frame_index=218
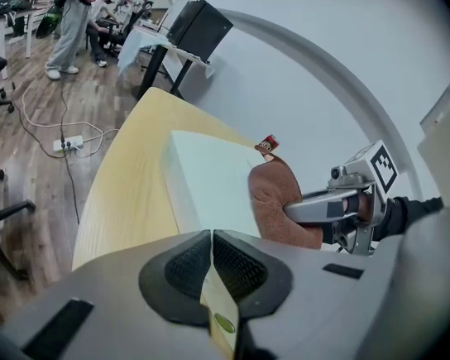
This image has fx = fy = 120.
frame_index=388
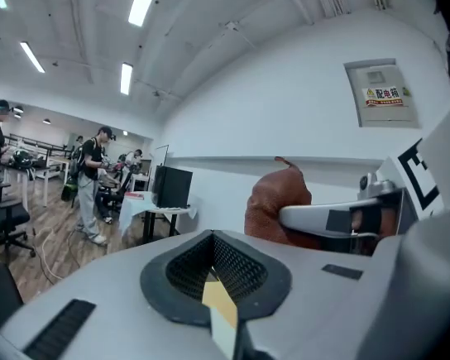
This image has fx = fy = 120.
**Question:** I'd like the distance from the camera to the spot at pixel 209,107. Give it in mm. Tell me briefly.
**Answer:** Roughly 1835 mm.

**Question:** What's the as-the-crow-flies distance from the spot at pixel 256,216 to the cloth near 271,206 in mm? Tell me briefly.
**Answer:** Best guess: 23 mm.

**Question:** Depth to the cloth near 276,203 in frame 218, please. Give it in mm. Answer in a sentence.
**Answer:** It's roughly 164 mm from the lens.

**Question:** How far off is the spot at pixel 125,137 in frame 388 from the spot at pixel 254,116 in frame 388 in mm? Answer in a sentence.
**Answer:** I get 5030 mm.

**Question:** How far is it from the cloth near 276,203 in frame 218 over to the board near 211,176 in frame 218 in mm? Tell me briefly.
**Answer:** Roughly 93 mm.

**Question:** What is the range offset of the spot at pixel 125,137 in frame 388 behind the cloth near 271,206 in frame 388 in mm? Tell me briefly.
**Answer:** About 3656 mm further away.

